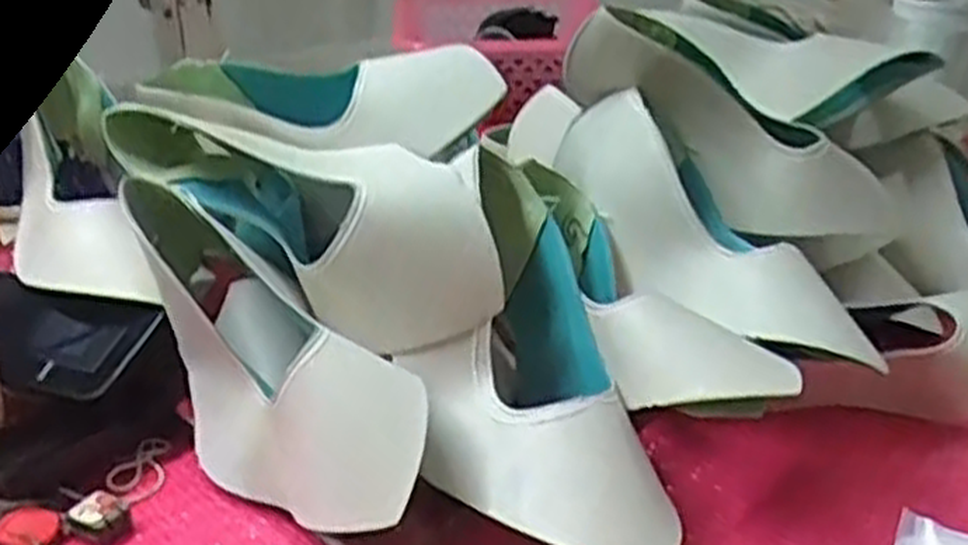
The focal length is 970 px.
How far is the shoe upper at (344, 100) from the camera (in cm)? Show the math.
Endpoints: (134, 101), (503, 77)
Real size ≈ 24.8 cm
Apparent size = √((503 − 134)² + (101 − 77)²) = 370 px
Depth = focal length × real size ÷ apparent size = 970 × 24.8 ÷ 370 = 65.0 cm
